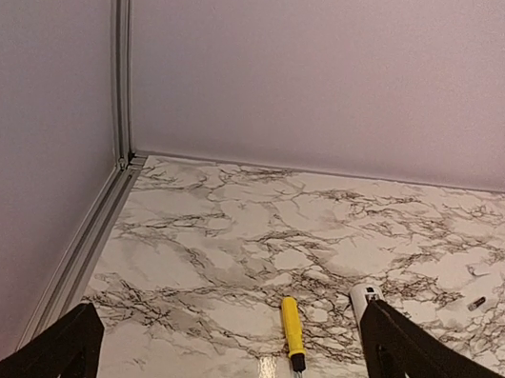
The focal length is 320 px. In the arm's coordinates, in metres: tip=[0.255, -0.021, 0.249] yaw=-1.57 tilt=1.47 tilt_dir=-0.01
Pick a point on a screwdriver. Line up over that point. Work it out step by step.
Screwdriver: at (292, 329)
Going straight down, the gripper lands: below the picture
Gap right in the picture ~ 0.097 m
Gap up in the picture ~ 0.130 m
Picture right, in the arm's axes = (cos(yaw), sin(yaw)) = (cos(-1.57), sin(-1.57)) = (0.001, -1.000)
Picture up, in the arm's axes = (-sin(yaw), cos(yaw)) = (1.000, 0.001)
Move = gap right * picture right + gap up * picture up = 0.097 * (0.001, -1.000) + 0.130 * (1.000, 0.001) = (0.130, -0.097) m
Target = tip + move = (0.255, -0.021) + (0.130, -0.097) = (0.385, -0.118) m
Distance to move = sqrt(0.130**2 + (-0.097)**2) = 0.162 m
Already lined up (within 0.02 m)? 0.162 >= 0.02, so no
